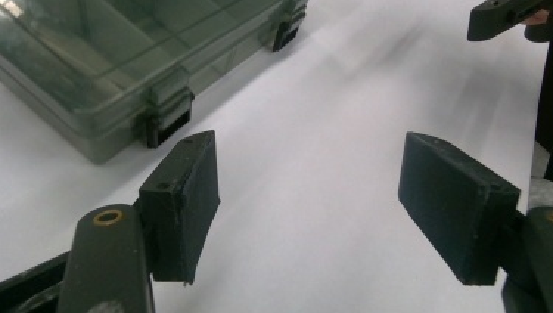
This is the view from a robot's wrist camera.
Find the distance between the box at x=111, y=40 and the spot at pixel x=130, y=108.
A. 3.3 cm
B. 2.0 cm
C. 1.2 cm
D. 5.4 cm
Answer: D. 5.4 cm
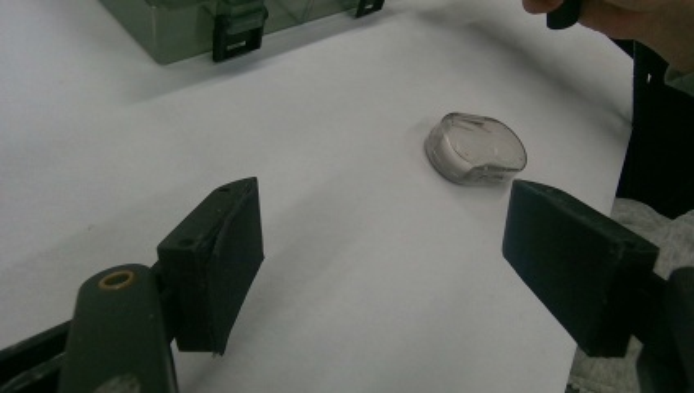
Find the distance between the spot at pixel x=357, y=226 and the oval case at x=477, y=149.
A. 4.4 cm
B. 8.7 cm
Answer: B. 8.7 cm
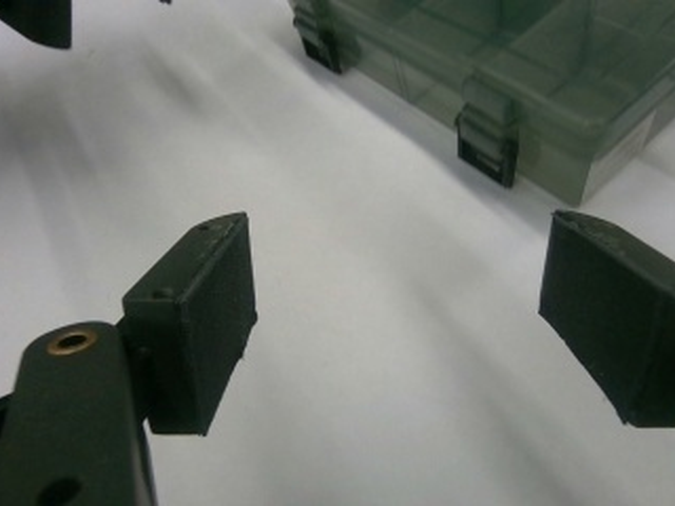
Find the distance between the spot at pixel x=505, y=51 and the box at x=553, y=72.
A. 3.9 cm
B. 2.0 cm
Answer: B. 2.0 cm
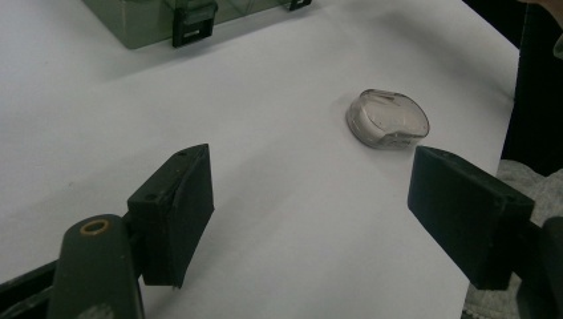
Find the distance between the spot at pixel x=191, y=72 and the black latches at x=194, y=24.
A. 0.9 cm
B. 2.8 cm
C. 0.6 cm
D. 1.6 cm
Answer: B. 2.8 cm
